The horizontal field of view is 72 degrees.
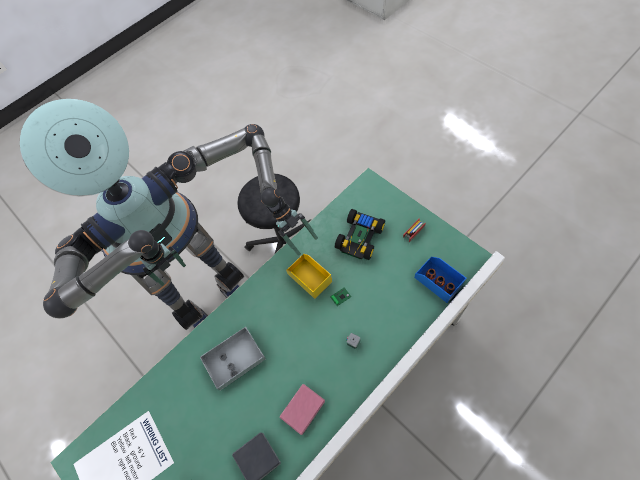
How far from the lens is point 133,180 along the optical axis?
1531 millimetres

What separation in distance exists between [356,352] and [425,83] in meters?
2.407

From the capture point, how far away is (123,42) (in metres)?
3.794

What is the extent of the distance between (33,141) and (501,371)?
7.505 feet

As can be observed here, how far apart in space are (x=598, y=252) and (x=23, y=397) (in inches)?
133.76

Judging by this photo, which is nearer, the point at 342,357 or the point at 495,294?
the point at 342,357

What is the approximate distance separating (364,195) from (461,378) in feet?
3.737

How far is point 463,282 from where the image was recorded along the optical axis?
1684mm

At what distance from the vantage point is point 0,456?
2.355 m

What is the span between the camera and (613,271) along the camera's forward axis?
253.6cm

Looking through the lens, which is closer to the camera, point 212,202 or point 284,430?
point 284,430

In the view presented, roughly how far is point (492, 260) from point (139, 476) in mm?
1488

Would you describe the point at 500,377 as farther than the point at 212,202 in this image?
No

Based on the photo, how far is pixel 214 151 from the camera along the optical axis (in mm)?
1639

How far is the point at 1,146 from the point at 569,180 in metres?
4.097

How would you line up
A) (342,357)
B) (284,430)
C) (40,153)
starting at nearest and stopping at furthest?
1. (40,153)
2. (284,430)
3. (342,357)

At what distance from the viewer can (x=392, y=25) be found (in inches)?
144.18

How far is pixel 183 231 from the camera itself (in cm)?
172.6

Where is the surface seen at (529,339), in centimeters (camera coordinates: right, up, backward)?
(113.5, -53.9, -240.1)

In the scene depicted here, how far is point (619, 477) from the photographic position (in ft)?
6.808

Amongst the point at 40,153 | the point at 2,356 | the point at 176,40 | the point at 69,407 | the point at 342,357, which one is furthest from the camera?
the point at 176,40

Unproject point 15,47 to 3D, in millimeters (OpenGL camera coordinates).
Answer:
(-2226, 1407, -3241)

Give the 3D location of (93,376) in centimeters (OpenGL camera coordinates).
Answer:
(-128.4, -77.4, -251.2)
